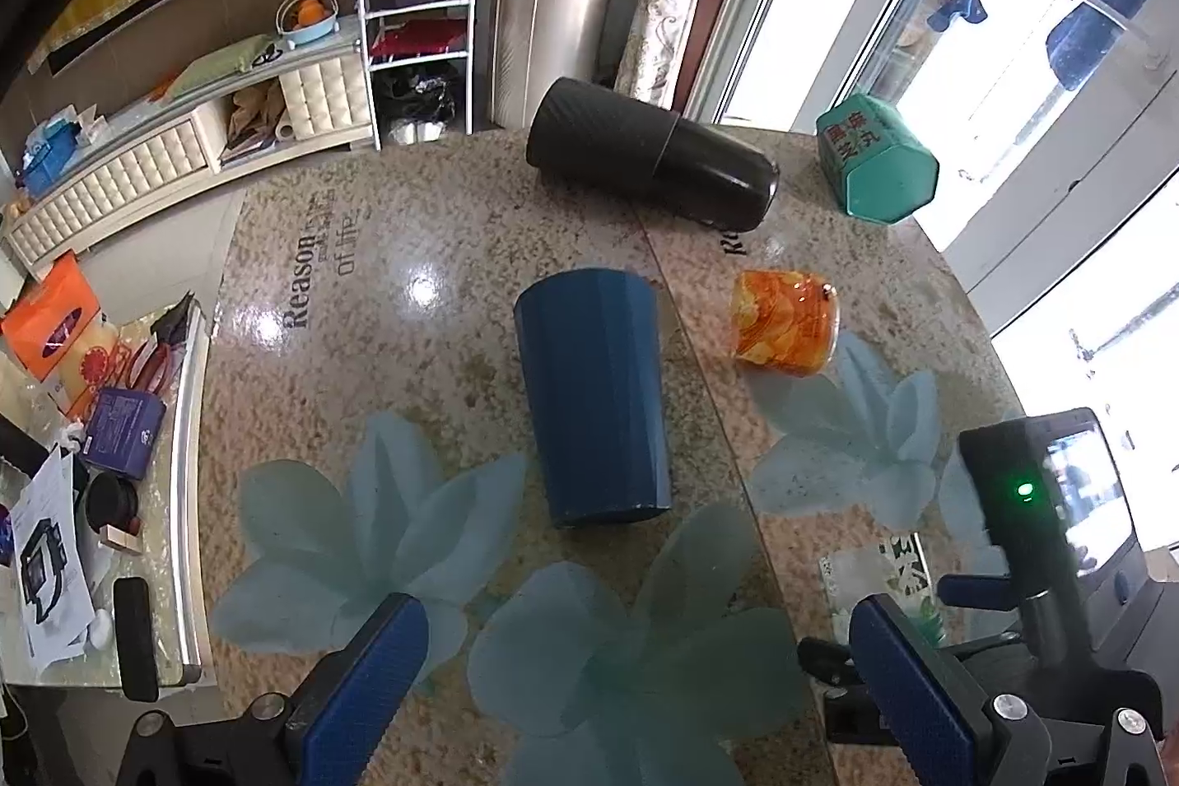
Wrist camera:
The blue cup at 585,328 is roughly 6.3 cm across.
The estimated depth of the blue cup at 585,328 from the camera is 22.8 cm.
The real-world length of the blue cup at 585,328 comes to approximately 12.0 cm.
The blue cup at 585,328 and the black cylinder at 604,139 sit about 17.2 cm from each other.
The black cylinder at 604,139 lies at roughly 29.7 cm from the camera.
